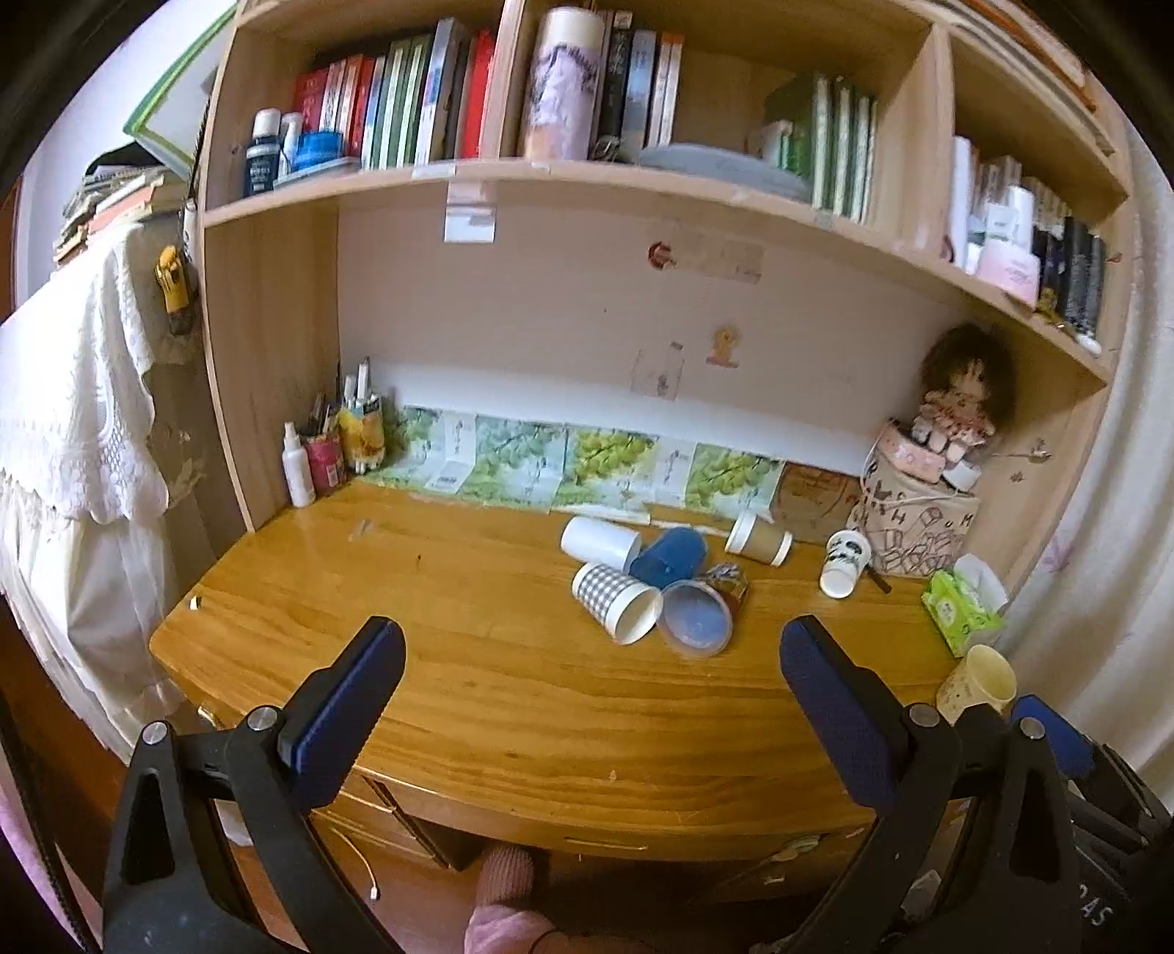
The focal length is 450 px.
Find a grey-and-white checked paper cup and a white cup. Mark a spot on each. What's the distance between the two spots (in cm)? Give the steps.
Grey-and-white checked paper cup: at (625, 604), depth: about 43.7 cm
White cup: at (850, 551), depth: about 55.3 cm
Offset in the image plane: about 33.3 cm
Depth offset = 55.3 - 43.7 = 11.6 cm
Straight-line distance = sqrt(offset in the image plane^2 + depth offset^2) = sqrt(33.3^2 + 11.6^2) = 35.3 cm
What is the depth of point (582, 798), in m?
0.310
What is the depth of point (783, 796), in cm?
31.0
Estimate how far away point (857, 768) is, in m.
0.060
